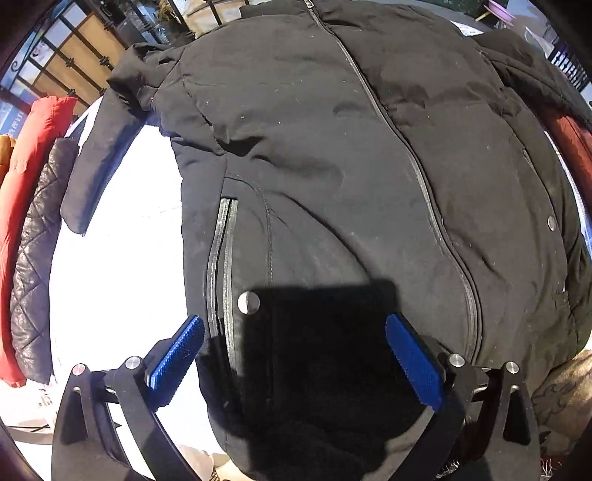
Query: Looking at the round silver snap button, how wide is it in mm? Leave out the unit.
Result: 15
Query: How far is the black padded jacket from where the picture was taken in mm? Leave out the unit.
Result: 163
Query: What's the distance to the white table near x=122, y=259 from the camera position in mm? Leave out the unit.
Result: 203
